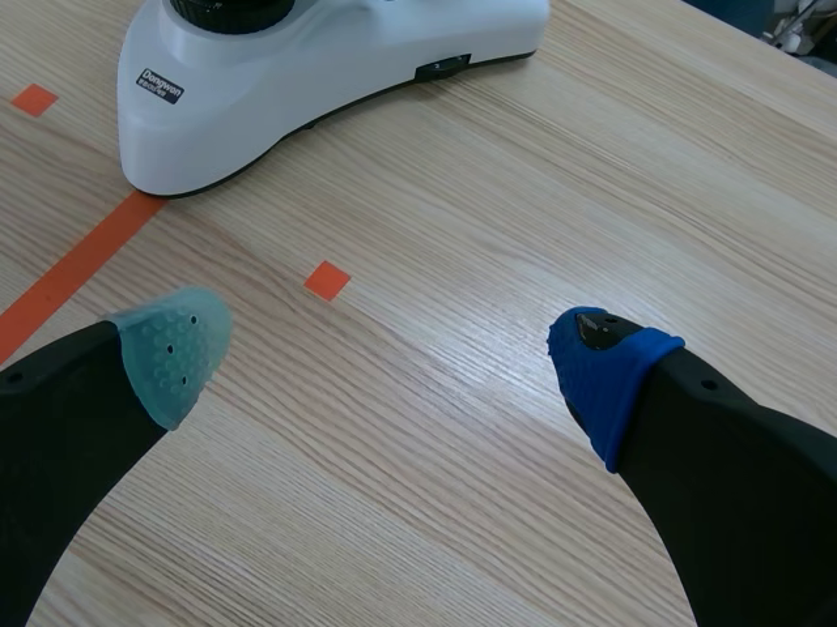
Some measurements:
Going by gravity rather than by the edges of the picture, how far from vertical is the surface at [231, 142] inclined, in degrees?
8°
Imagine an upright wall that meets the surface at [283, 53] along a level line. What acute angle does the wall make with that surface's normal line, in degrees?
52°
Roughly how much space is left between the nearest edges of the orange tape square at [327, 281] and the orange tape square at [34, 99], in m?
0.20 m
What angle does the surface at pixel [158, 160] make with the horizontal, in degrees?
63°
